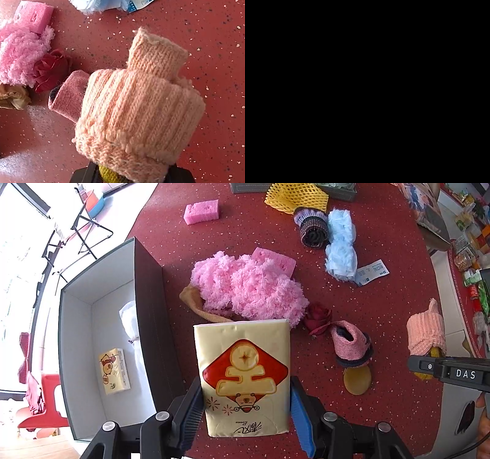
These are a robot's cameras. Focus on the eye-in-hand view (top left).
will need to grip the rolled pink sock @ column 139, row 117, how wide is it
2.2 inches
